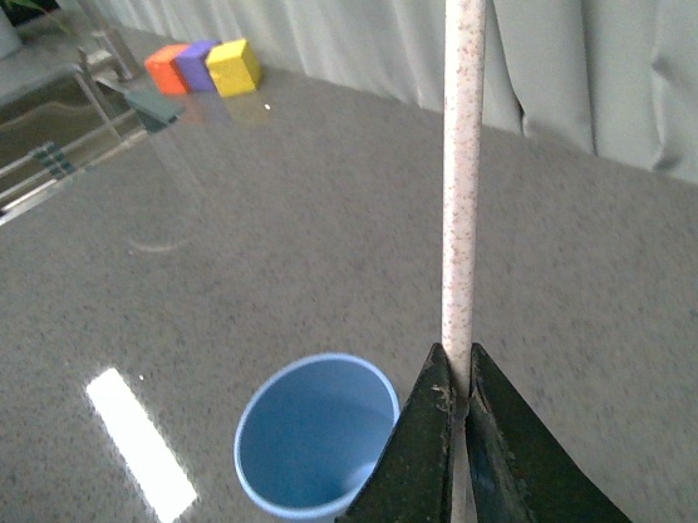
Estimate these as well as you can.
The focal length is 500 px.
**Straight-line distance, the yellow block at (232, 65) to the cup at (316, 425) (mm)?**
684 millimetres

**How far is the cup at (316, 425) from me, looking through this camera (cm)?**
26.5 centimetres

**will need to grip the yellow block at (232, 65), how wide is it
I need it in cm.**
7.7 centimetres

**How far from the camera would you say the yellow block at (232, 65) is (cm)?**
78.6 centimetres

